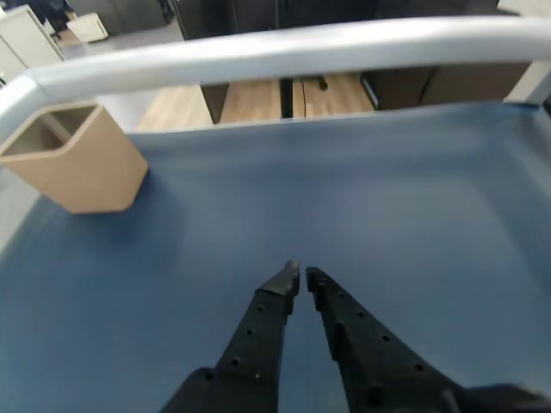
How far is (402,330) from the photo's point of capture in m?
0.229

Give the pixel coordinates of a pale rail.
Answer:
(275, 46)
